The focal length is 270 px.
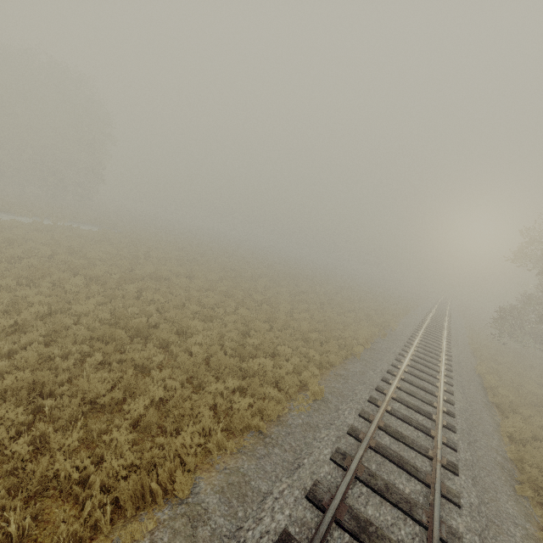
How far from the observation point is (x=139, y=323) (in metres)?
9.70

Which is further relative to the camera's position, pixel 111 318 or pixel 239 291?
pixel 239 291

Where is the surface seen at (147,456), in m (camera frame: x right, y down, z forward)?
(-2.30, 3.42, 5.03)

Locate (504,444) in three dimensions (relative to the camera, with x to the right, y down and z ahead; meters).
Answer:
(7.88, 5.84, 9.19)

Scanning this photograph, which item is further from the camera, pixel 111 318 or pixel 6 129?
pixel 6 129

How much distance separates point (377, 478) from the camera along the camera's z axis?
223 inches

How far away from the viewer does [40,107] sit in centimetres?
3309

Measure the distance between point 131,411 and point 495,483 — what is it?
360 inches

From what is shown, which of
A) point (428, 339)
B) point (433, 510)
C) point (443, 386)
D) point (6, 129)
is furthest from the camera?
point (6, 129)

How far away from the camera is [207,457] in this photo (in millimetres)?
5754

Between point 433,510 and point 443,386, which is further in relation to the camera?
point 443,386

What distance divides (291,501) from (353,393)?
199 inches

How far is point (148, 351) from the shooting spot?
867 cm

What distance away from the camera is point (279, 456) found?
5.80 m

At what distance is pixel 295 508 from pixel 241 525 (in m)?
0.96

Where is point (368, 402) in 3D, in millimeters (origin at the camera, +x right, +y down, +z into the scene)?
(3100, 4183, 8664)

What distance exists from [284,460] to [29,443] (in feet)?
15.9

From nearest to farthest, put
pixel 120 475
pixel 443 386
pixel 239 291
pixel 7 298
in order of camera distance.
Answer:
1. pixel 120 475
2. pixel 7 298
3. pixel 443 386
4. pixel 239 291

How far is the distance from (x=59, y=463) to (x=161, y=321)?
6.66m
